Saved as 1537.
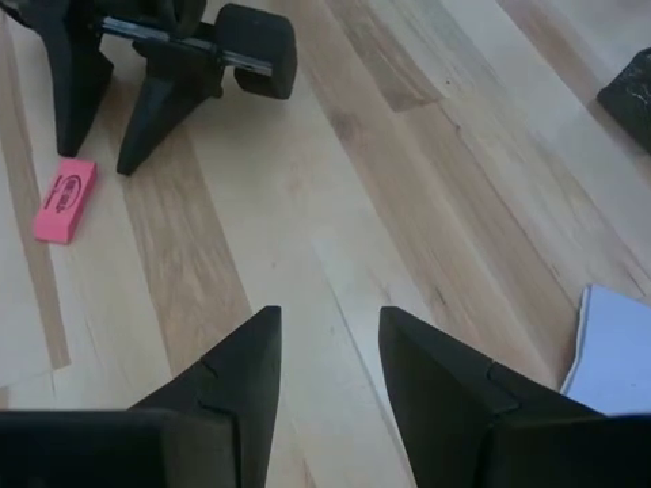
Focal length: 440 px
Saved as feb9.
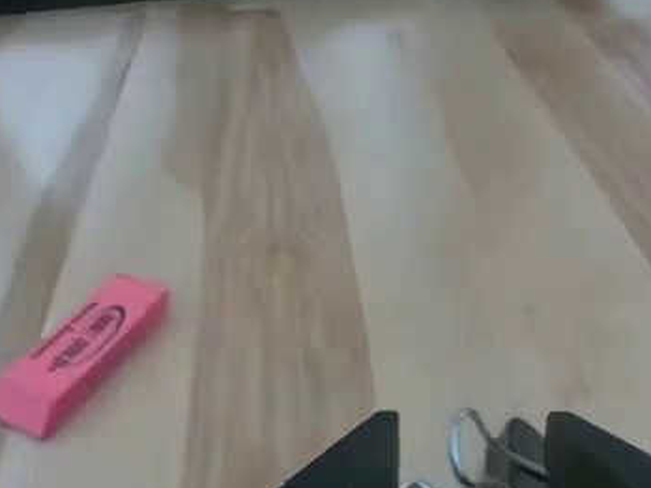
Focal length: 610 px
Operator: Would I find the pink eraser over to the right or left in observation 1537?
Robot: left
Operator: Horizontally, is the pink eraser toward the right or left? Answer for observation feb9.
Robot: left
